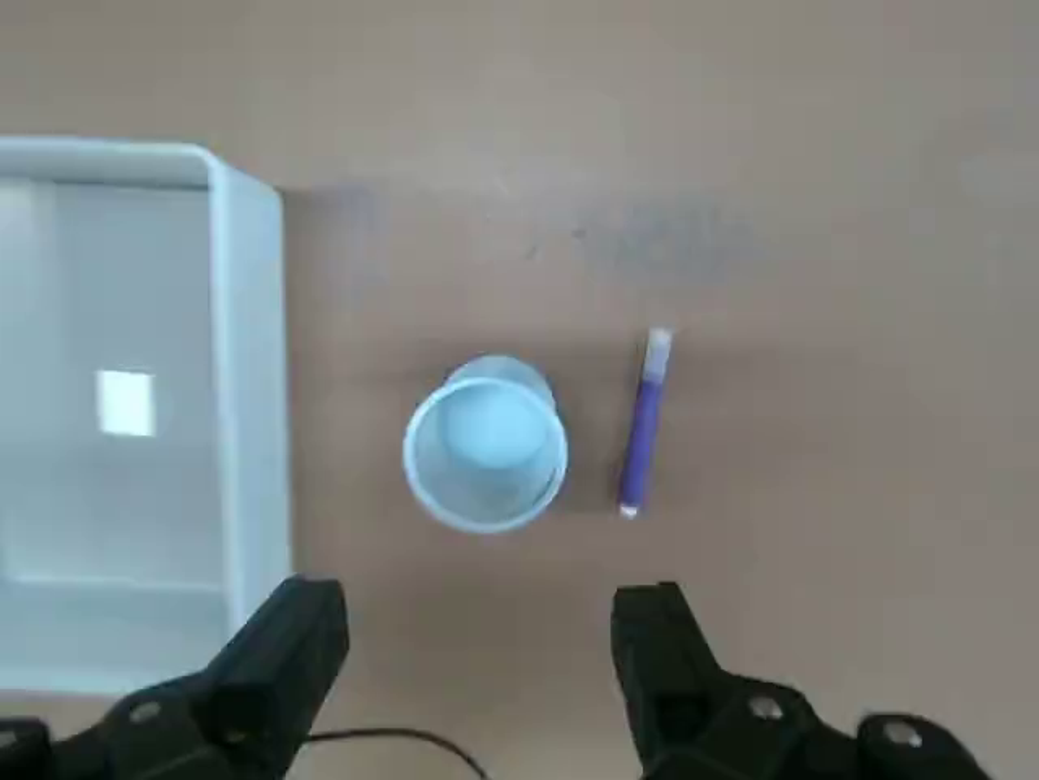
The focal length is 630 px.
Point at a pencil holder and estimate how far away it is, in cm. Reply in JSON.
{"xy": [482, 444], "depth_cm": 44.4}
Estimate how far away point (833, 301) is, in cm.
42.5
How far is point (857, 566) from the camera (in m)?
0.47
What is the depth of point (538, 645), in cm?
48.3
